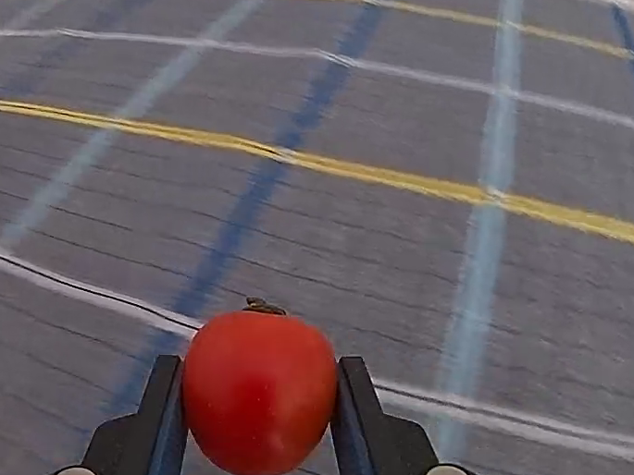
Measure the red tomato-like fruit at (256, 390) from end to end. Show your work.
True size: about 3.4 cm
Edges: (225, 469), (287, 315)
Size in pixels = sqrt((287 - 225)^2 + (469 - 315)^2) = 166 px
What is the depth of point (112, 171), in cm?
28.6
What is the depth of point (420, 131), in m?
0.29
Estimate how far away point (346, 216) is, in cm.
24.9
